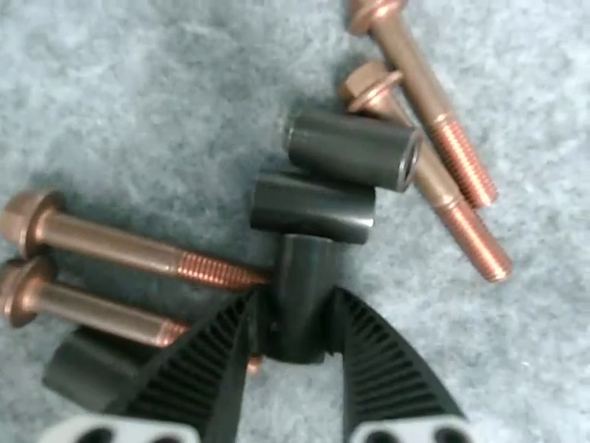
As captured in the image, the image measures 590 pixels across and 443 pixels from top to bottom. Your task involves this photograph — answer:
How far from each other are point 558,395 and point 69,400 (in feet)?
0.422

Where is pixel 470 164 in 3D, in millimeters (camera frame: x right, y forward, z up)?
(44, 112, 15)

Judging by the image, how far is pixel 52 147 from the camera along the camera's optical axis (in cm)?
11.1

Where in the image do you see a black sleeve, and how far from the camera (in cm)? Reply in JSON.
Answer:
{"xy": [300, 281], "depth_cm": 10.7}

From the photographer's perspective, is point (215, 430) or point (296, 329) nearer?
point (215, 430)

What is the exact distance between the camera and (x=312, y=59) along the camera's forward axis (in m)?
0.115

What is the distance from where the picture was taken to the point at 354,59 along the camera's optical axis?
11.6 cm

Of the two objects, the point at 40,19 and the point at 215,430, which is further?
the point at 40,19

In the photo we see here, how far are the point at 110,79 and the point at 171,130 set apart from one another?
0.021 m

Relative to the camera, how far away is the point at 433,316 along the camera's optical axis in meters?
0.114

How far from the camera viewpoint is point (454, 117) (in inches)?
4.43

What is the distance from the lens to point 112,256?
105mm

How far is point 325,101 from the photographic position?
0.115 metres

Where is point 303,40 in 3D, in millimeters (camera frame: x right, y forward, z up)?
(-1, 115, 50)

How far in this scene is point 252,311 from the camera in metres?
0.105

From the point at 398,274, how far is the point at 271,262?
35mm

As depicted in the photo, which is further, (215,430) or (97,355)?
(97,355)

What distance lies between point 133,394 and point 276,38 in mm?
94
